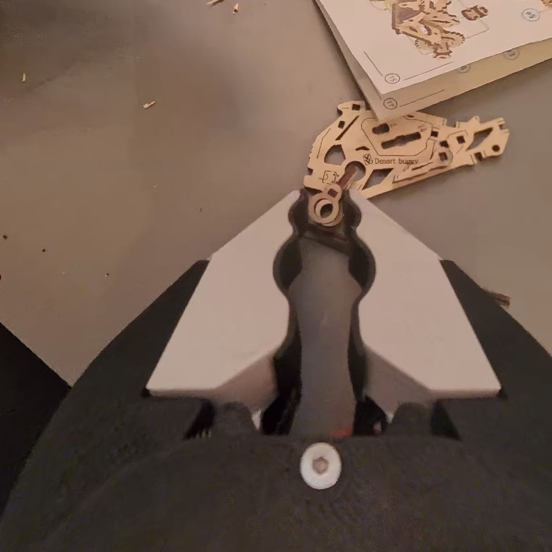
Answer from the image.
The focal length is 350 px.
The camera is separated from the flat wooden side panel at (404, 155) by 14.5 cm.
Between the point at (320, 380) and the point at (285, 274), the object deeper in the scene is the point at (320, 380).
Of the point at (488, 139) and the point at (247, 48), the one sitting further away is the point at (247, 48).
